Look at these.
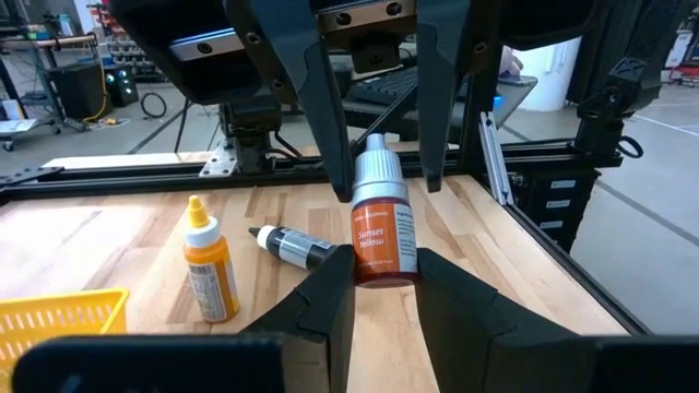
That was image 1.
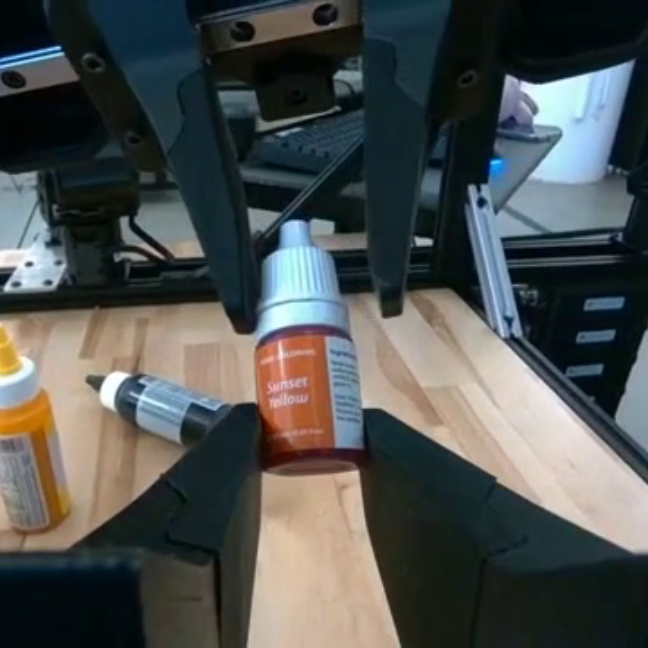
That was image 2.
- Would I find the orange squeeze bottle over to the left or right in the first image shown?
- left
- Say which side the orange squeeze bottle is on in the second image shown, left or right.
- left
